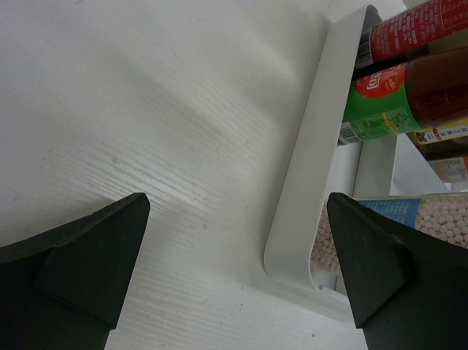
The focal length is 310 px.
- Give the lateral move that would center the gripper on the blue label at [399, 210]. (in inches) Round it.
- 4 inches to the right
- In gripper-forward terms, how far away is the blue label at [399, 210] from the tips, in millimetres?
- About 13 millimetres
